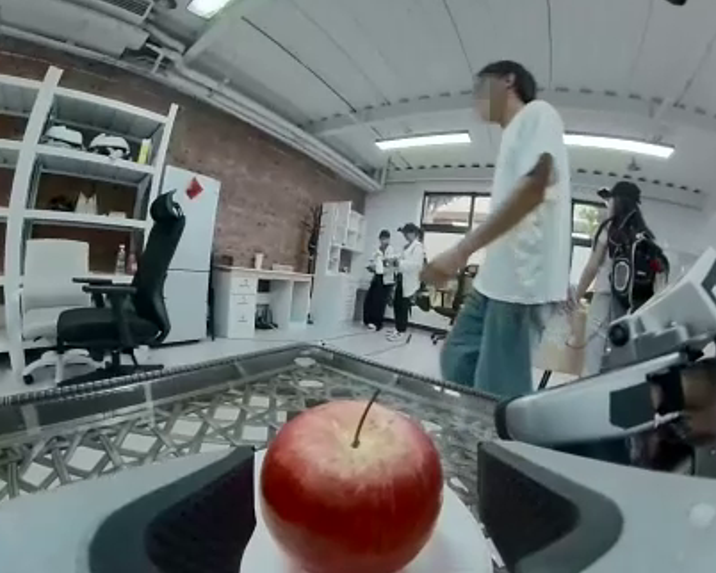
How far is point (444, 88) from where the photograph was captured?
2.512m

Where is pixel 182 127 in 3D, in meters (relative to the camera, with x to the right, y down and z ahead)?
(-1.854, -1.726, 2.436)

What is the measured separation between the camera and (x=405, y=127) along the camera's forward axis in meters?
3.500

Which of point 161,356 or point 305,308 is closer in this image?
point 161,356

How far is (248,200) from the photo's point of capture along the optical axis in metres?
3.288

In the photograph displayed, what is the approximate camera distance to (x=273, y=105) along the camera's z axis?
129.74 inches

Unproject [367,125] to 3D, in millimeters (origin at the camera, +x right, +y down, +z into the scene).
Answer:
(107, -2067, 3242)

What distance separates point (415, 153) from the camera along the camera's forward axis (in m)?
4.277

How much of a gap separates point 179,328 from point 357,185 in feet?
13.394

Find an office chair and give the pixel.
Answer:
[123, 305]

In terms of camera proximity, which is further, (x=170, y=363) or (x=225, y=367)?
(x=170, y=363)

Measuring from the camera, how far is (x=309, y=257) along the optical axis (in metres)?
4.298

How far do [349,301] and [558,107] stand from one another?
3648 mm

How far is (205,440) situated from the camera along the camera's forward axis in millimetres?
181

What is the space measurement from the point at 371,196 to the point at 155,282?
4722 millimetres

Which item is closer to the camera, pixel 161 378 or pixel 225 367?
pixel 161 378

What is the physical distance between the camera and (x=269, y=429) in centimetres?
21.3

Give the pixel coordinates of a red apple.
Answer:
(351, 488)

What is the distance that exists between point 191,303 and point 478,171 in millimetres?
4559
